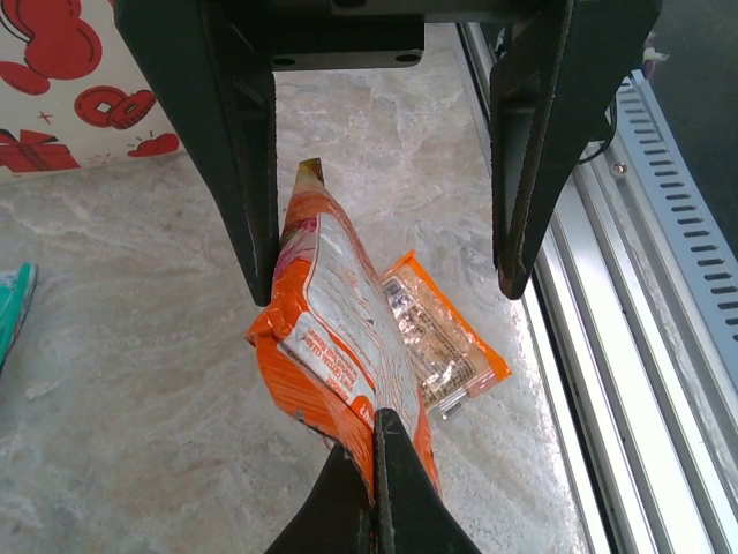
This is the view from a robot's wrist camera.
Prompt: How much extra depth does the point at (x=374, y=37) have over the orange packet at (x=334, y=336)? Roughly is fine. Spell it out.
Response: Two inches

Prompt: When you look at this photo, can you tell me which of the two, the point at (x=468, y=431) or the point at (x=419, y=130), is positioned farther away from the camera that took it?
Response: The point at (x=419, y=130)

Prompt: How far is the orange packet at (x=334, y=336) away from the point at (x=374, y=37)? Roughly is fine. Spell it out.
Response: Four inches

Prompt: Compare the depth of the point at (x=572, y=69) and the point at (x=60, y=485); which is closer to the camera?
Response: The point at (x=572, y=69)

Prompt: Quick one: the point at (x=382, y=196) or the point at (x=625, y=411), which is farther out from the camera?
Response: The point at (x=382, y=196)

Prompt: Using depth, how far is the point at (x=572, y=69) from the point at (x=382, y=196)? Roughly is fine. Spell it out.
Response: Ten inches

